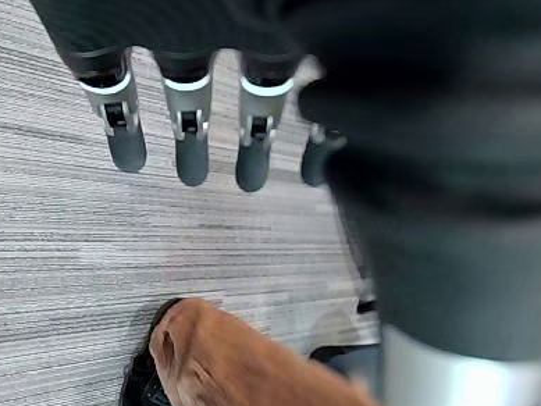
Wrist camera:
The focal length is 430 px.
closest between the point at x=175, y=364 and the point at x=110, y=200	The point at x=175, y=364.
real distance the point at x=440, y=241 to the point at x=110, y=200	60.9 centimetres.
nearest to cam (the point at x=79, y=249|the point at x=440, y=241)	The point at x=440, y=241.
